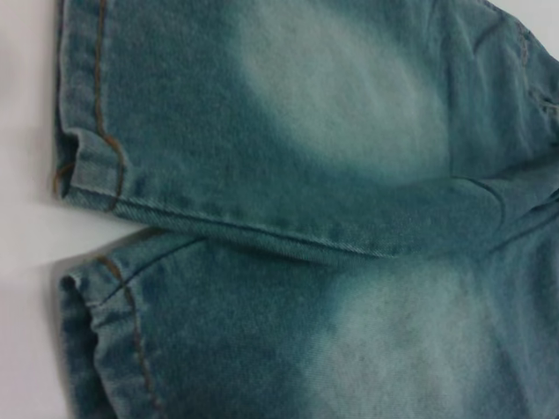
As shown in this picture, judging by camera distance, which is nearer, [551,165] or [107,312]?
[107,312]

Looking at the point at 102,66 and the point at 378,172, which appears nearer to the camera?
the point at 102,66

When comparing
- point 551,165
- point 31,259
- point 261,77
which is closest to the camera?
point 31,259

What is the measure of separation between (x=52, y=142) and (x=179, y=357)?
8.5cm

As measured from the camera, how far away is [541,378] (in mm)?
364

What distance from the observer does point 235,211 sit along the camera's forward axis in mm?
211

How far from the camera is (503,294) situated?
1.158 feet

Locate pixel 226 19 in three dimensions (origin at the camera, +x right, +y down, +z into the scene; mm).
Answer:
(-24, -85, 242)

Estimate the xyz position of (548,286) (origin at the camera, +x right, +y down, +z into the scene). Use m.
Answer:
(0.198, 0.057, 0.401)

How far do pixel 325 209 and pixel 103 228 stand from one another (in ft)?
0.32

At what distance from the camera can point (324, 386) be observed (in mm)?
234

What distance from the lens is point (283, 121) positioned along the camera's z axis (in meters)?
0.25

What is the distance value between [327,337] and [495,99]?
25.2 cm

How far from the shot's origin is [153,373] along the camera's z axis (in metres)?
0.18

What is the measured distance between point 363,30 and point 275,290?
17.1cm

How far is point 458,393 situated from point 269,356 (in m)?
0.14

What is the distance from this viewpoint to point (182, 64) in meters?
0.22

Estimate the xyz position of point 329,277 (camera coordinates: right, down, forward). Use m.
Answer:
(0.023, 0.032, 0.248)

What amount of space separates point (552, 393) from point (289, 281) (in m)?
0.25

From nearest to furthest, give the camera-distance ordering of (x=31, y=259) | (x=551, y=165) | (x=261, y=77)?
(x=31, y=259)
(x=261, y=77)
(x=551, y=165)

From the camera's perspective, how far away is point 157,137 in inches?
7.99

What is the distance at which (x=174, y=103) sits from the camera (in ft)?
0.70

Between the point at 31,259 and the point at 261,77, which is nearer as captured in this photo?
the point at 31,259
